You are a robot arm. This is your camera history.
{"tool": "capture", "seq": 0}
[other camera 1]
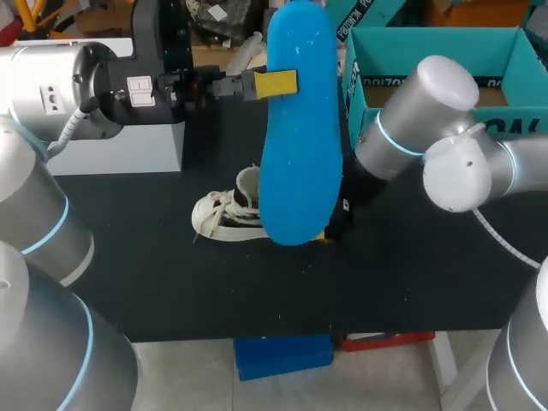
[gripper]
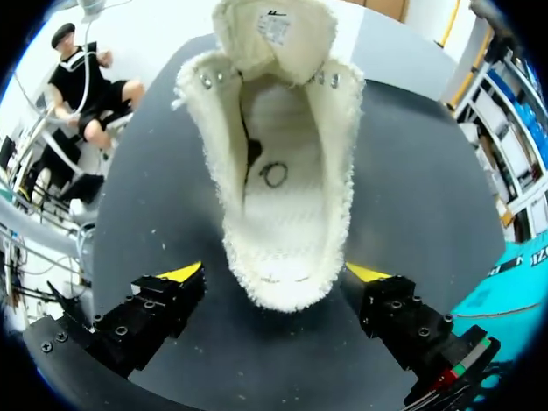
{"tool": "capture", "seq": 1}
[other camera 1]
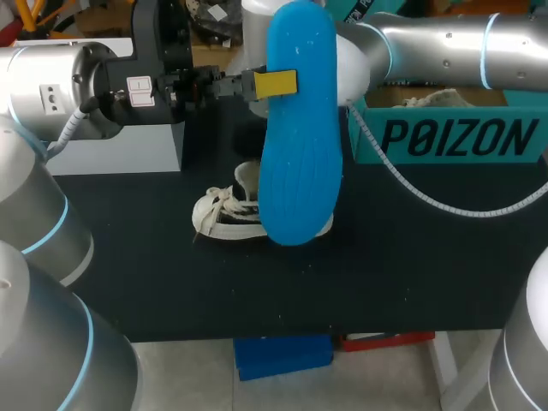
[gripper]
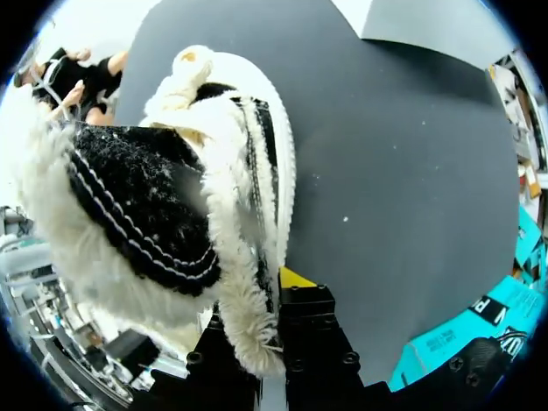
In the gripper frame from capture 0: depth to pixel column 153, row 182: 16cm
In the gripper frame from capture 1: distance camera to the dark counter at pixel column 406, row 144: 14cm
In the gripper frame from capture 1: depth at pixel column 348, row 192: 15cm
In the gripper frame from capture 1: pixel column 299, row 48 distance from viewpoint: 14cm
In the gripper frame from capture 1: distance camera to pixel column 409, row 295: 15cm
